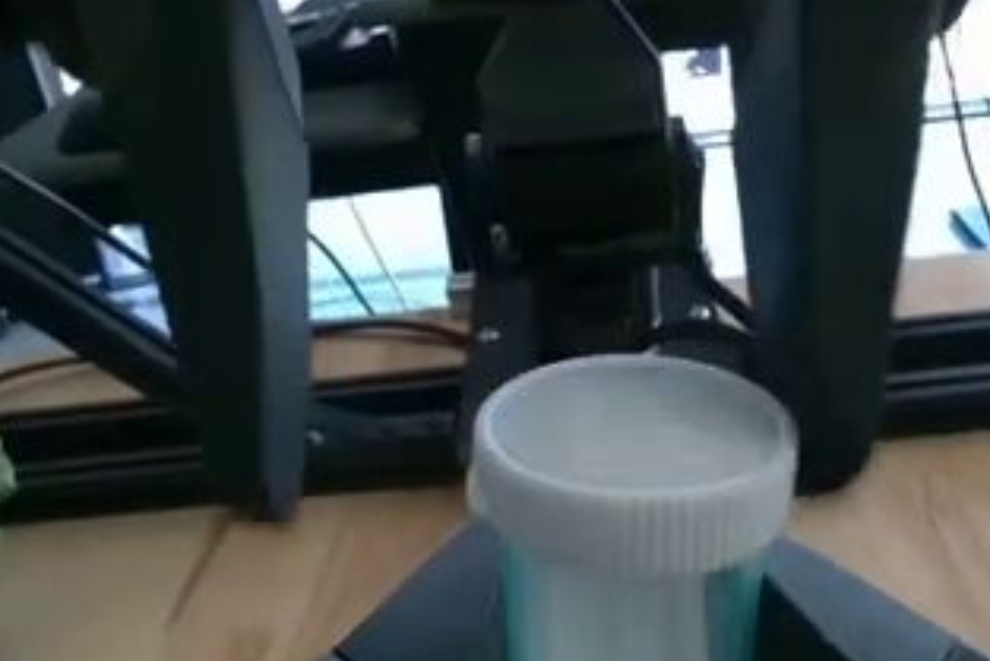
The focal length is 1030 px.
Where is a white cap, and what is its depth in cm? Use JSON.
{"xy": [627, 444], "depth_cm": 8.6}
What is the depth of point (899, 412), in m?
0.439
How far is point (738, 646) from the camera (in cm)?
8.7
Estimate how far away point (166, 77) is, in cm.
9.4
